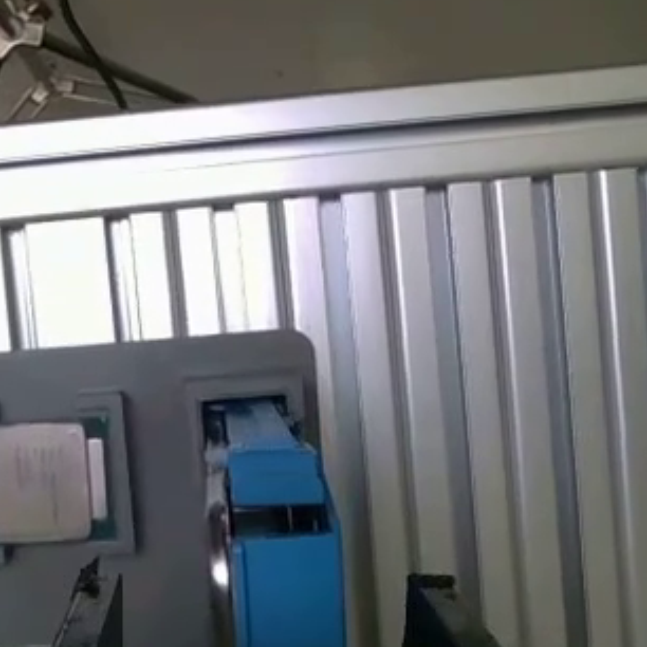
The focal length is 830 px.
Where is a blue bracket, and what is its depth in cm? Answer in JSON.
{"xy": [286, 527], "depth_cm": 15.6}
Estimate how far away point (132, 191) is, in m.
0.309
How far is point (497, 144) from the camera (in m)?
0.309
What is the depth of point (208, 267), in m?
0.311
